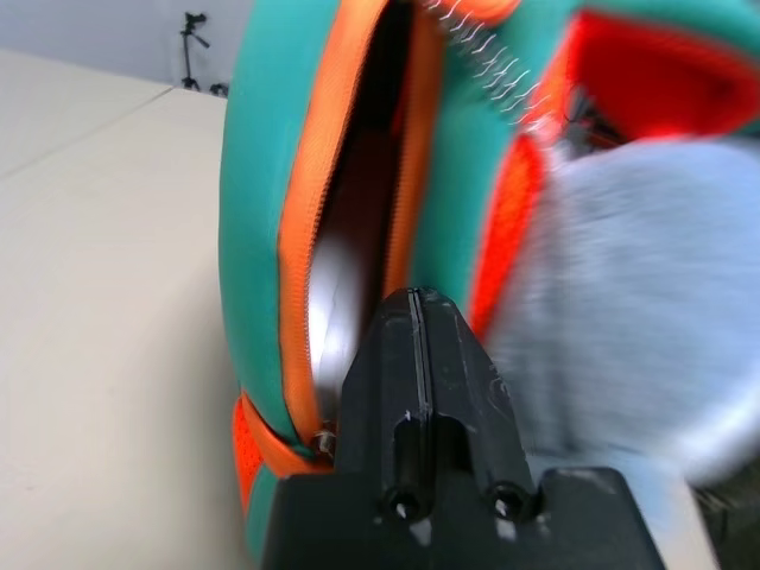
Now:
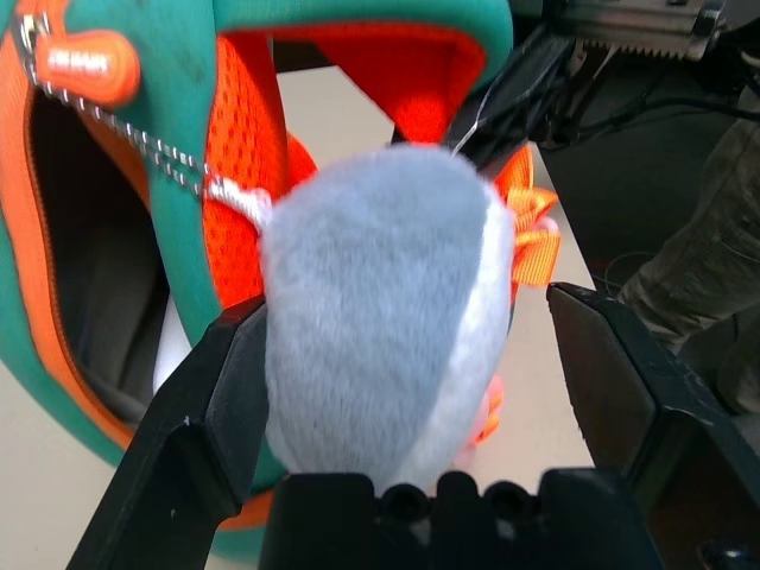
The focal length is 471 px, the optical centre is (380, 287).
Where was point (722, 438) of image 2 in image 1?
on the gripper
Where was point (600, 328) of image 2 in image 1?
on the gripper
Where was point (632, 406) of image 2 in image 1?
on the gripper
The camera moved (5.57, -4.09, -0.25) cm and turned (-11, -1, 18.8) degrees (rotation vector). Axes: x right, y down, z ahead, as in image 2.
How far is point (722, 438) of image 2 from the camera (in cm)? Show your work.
Match in image 1: it moves with the camera, so can't triangulate
Depth ≈ 7.0 cm
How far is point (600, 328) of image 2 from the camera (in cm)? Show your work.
Match in image 1: it moves with the camera, so can't triangulate
Depth ≈ 9.9 cm
